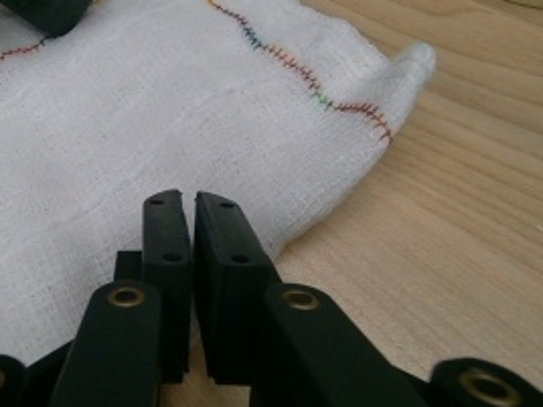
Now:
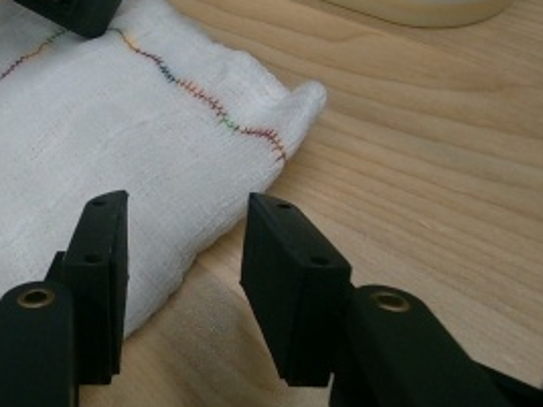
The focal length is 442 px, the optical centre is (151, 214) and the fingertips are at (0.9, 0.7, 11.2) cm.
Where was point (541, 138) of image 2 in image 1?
out of view
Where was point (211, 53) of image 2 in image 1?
[302, 17]
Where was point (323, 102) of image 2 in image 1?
[432, 65]
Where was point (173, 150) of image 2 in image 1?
[261, 126]
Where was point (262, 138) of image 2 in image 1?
[359, 115]
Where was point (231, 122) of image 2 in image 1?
[324, 96]
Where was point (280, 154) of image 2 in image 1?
[384, 132]
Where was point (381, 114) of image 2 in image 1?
[490, 102]
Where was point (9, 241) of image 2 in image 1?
[85, 211]
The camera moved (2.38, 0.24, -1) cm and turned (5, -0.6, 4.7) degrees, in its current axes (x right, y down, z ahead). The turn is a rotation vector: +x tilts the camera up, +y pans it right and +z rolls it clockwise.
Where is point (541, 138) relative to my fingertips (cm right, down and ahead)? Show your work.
In image 1: out of view, so can't triangulate
Depth by eye ≈ 13.4 cm
Right of the camera ≈ 12.0 cm
Down from the camera ≈ -2.3 cm
From the fingertips = (right, down, depth) - fingertips = (12.0, -2.3, 13.4) - (0.9, 0.7, 11.2) = (11.1, -3.0, 2.2) cm
Between the fingers? no
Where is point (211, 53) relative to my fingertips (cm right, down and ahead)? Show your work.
In image 1: (302, 17)
Lens distortion: small
Without the rotation = (302, 17) rotated by (-5, 0.6, -4.7) degrees = (287, 50)
Disparity in x = 287 - 211 = 76 px
Pixels from centre = 287 - 151 = 136 px
Depth = (focal length * move right - pixels from centre * move ahead) / disparity = (442 * 2.38 - 136 * (-1)) / 76 = (1051.96 - (-136)) / 76 = 1187.96 / 76 = 15.6 cm
Right of the camera = (x - centre x) * depth / focal length = (211 - 151) * 15.6 / 442 = 2.1 cm
Down from the camera = (y - centre y) * depth / focal length = (53 - 214) * 15.6 / 442 = -5.7 cm
From the fingertips = (right, down, depth) - fingertips = (2.1, -5.7, 15.6) - (0.9, 0.7, 11.2) = (1.2, -6.4, 4.4) cm
Between the fingers? no
